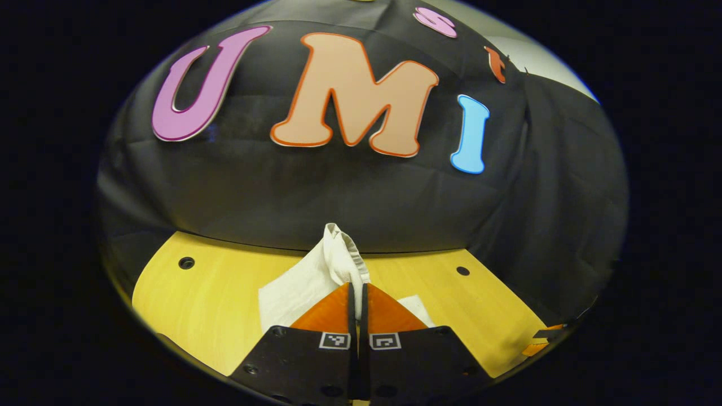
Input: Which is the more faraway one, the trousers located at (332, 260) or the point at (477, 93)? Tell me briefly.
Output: My answer is the point at (477, 93).
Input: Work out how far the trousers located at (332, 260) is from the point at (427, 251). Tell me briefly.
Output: About 522 millimetres.
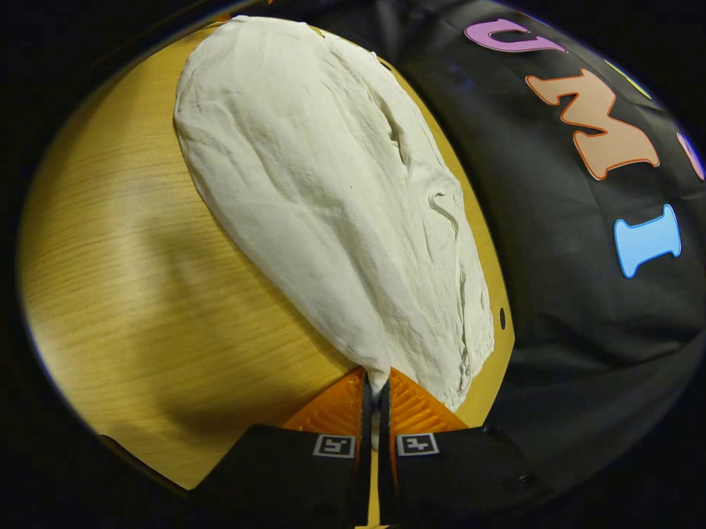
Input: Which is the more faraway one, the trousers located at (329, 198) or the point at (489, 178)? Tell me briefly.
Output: My answer is the point at (489, 178).
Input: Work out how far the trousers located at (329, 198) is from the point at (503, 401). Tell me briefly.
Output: About 808 millimetres.
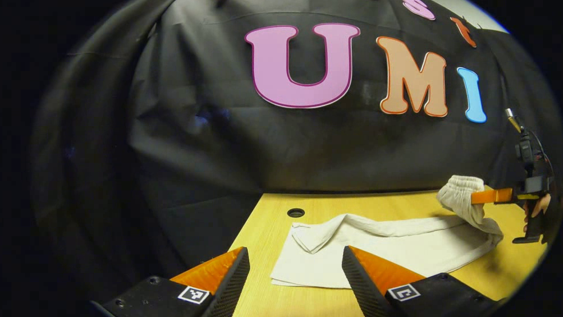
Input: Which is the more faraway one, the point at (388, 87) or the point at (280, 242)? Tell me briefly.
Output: My answer is the point at (388, 87).
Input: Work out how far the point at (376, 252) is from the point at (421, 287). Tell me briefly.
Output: About 311 millimetres.
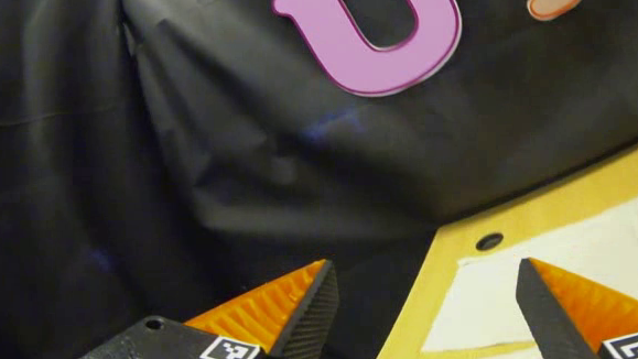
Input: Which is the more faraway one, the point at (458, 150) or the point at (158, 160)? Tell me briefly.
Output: My answer is the point at (158, 160).
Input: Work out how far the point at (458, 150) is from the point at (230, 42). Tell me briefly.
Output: About 488 millimetres.
